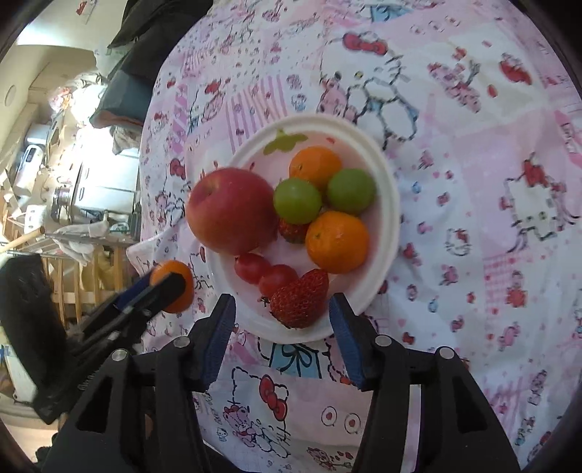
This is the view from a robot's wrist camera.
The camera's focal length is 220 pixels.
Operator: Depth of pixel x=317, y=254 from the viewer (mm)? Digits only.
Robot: 144
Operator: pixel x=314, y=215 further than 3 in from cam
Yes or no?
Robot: Yes
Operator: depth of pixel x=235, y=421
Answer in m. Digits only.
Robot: 0.198
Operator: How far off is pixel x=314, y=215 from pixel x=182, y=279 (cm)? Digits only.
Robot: 10.6
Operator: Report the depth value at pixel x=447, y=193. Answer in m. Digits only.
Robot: 0.114
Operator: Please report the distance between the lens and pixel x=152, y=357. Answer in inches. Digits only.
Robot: 2.7
